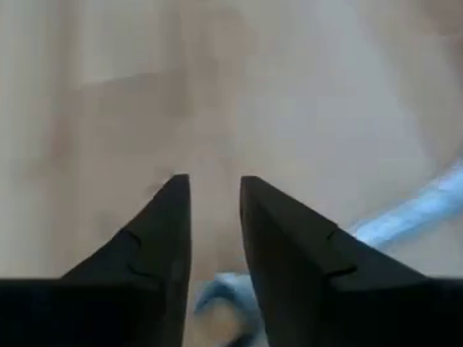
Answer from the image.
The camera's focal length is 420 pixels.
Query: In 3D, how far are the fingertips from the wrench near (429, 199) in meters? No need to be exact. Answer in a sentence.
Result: The gap between the jaw tips and the wrench near (429, 199) is about 0.08 meters.
